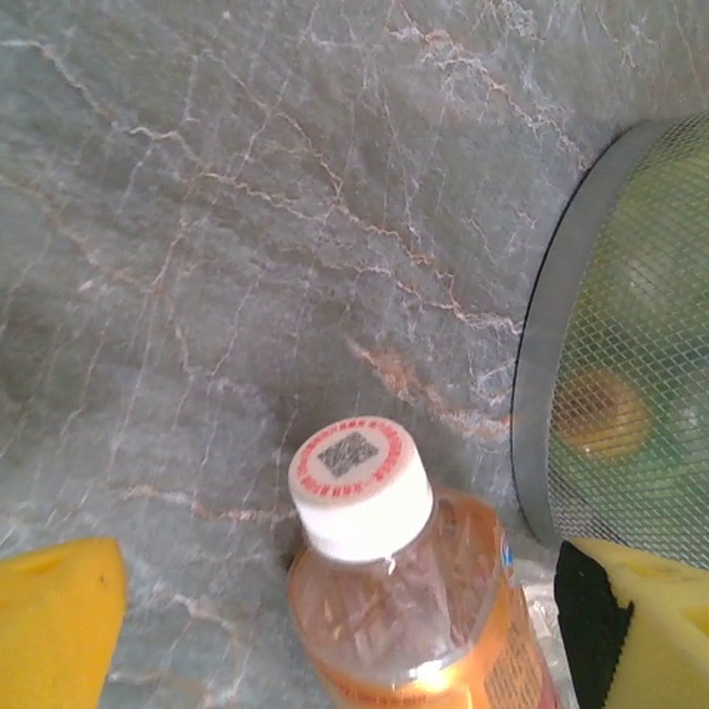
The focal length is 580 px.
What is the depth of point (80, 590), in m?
0.082
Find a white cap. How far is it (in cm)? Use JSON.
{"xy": [359, 488], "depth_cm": 11.9}
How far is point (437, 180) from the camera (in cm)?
17.0
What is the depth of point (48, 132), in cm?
10.2
